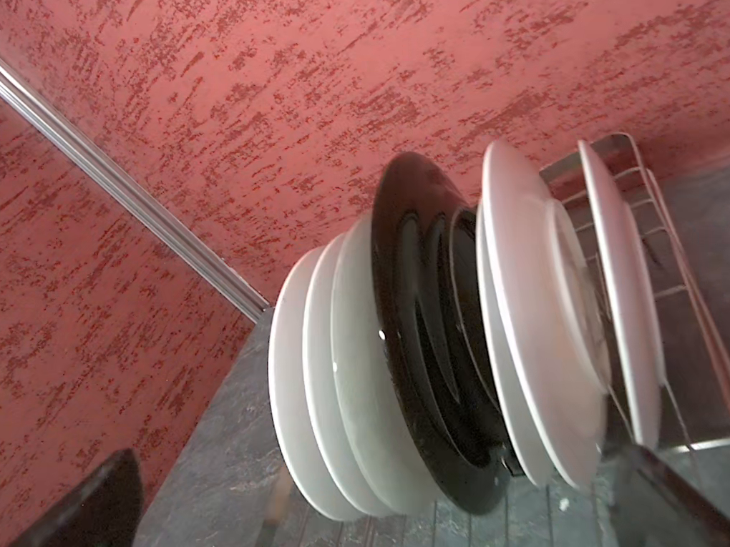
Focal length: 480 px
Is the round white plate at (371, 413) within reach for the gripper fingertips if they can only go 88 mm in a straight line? No
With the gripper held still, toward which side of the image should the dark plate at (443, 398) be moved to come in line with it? left
